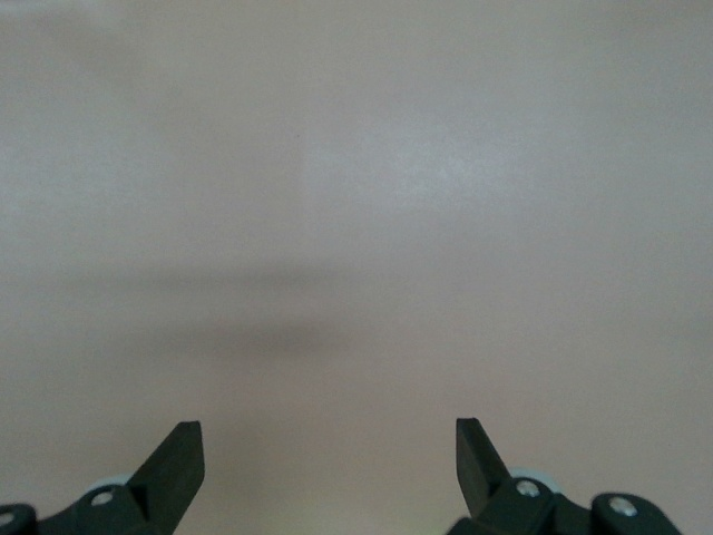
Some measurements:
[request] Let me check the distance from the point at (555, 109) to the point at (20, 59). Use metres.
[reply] 0.753
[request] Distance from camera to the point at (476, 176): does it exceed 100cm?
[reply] No
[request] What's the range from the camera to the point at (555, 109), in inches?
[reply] 23.6
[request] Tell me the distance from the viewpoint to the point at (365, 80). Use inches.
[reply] 23.6
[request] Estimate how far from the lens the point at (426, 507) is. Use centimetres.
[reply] 67.8
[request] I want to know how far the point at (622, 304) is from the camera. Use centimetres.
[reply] 63.4
